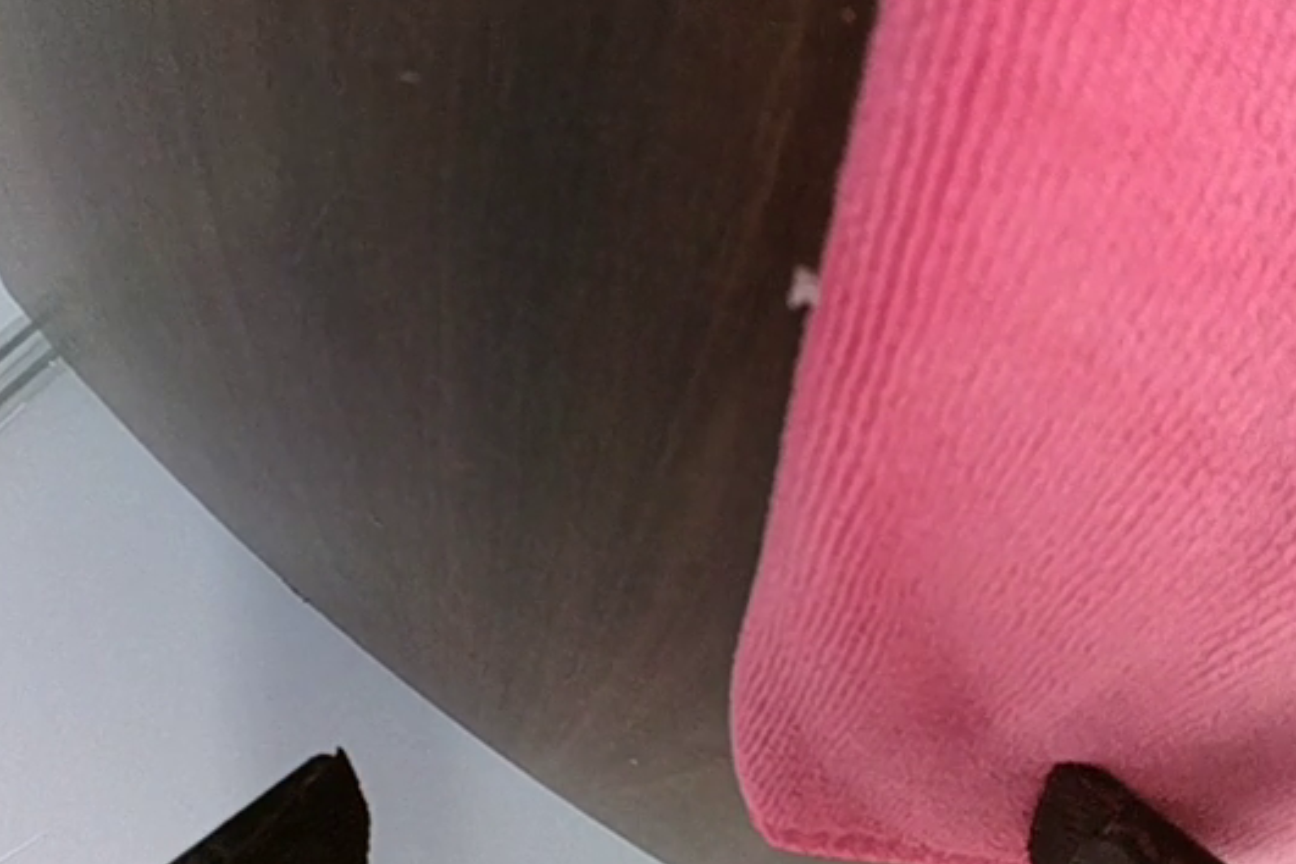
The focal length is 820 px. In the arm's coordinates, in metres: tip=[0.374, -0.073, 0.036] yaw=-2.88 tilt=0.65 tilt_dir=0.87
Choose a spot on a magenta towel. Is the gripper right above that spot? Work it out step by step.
Magenta towel: at (1114, 501)
Going straight down, the gripper lands at: (766, 718)
Gap right in the picture ~ 0.024 m
Gap up in the picture ~ 0.057 m
Picture right, in the arm's axes = (cos(yaw), sin(yaw)) = (cos(-2.88), sin(-2.88)) = (-0.966, -0.259)
Picture up, in the arm's axes = (-sin(yaw), cos(yaw)) = (0.259, -0.966)
Move = gap right * picture right + gap up * picture up = 0.024 * (-0.966, -0.259) + 0.057 * (0.259, -0.966) = (-0.008, -0.061) m
New position = tip + move = (0.374, -0.073) + (-0.008, -0.061) = (0.366, -0.134) m
Length of the move = sqrt((-0.008)**2 + (-0.061)**2) = 0.062 m
Lined up (within 0.02 m)? 0.062 >= 0.02, so no
